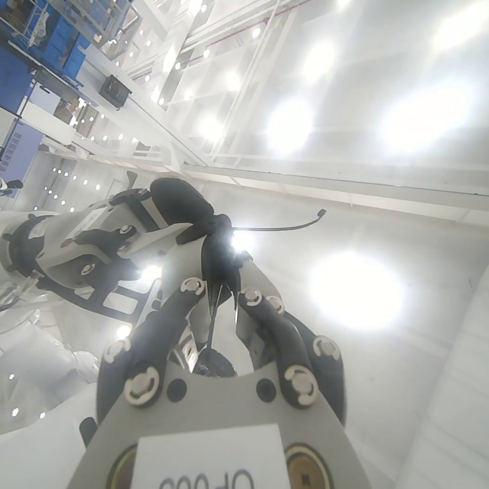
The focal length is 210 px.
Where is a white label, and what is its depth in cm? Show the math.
Pixel: (247, 457)
Opposite edges: (136, 456), (284, 456)
Span in pixels = 284 - 136 = 148 px
Actual span ≈ 3.7 cm
Depth = focal length * actual span / span in pixels = 210 * 3.7 / 148 = 5.2 cm
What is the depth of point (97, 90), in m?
4.229
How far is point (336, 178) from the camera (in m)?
4.241
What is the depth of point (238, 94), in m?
5.200
